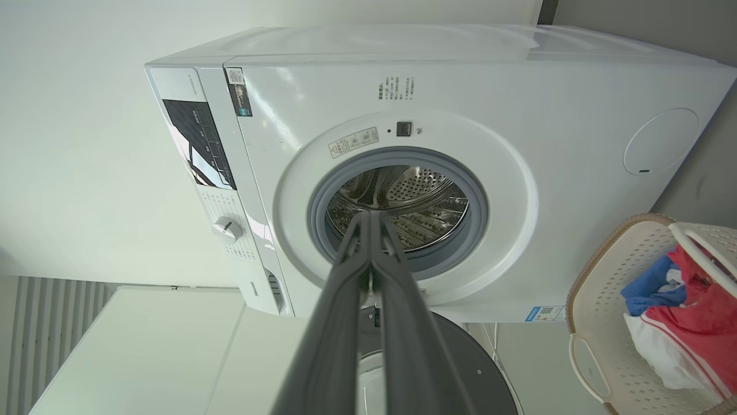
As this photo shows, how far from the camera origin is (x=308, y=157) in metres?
0.457

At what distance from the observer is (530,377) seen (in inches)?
37.44

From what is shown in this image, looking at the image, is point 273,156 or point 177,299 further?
point 177,299

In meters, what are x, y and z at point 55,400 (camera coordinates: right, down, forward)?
(-1.378, 0.875, 1.163)

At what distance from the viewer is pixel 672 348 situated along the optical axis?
0.385m

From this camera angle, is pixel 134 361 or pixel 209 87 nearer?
pixel 209 87

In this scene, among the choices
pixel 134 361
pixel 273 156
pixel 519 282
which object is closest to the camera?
pixel 273 156

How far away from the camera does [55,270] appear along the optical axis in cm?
164.1

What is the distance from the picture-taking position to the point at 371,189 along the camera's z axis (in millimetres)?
882

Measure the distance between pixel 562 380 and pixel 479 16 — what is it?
106.6 centimetres

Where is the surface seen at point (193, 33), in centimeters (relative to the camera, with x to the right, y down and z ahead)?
(-54.0, -53.6, 87.8)

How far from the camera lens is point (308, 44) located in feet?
1.527

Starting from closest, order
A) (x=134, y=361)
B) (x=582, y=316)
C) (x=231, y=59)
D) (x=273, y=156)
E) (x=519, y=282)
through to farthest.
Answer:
1. (x=231, y=59)
2. (x=273, y=156)
3. (x=582, y=316)
4. (x=519, y=282)
5. (x=134, y=361)

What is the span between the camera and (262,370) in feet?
4.219

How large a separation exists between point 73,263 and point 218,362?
3.651ft

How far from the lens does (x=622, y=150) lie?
0.417 meters

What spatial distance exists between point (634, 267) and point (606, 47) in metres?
0.363

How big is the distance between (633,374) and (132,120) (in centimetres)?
158.7

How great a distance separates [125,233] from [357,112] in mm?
1614

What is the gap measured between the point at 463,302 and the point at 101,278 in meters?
2.101

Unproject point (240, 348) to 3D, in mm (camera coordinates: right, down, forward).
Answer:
(-609, 703, 1377)

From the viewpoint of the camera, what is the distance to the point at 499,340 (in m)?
1.201

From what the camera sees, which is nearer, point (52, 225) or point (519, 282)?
point (519, 282)
